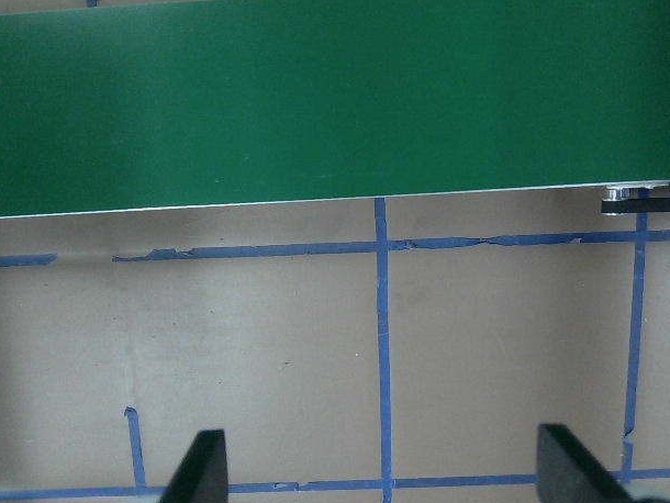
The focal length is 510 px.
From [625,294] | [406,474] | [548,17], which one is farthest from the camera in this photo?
[406,474]

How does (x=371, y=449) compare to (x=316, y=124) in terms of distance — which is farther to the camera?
(x=371, y=449)

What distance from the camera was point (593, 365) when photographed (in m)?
0.48

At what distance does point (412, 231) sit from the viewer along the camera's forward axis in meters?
0.47

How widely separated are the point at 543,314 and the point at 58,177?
1.410 feet

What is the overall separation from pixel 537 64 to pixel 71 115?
13.79 inches

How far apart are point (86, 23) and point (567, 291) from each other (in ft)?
1.50

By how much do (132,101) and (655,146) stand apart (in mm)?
394

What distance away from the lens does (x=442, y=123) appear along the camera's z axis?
1.252 ft

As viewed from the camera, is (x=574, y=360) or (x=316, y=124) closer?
(x=316, y=124)

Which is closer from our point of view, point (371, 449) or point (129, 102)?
point (129, 102)

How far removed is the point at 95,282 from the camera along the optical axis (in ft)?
1.57

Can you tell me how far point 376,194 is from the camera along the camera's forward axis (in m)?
0.39

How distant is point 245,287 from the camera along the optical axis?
1.561 ft

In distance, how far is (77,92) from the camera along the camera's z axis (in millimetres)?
386

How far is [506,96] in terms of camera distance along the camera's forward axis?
1.243 feet

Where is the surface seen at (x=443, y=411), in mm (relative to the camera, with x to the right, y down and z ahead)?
(104, 154, 491)

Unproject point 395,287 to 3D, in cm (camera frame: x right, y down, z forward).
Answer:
(5.7, 3.3, 47.3)

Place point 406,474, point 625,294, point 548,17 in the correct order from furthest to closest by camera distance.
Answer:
point 406,474, point 625,294, point 548,17

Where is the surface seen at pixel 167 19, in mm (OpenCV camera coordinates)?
(-123, -171, 377)

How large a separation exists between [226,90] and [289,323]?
0.705ft

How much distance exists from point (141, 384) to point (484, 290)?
33.9 centimetres

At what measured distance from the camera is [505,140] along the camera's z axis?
0.38 meters
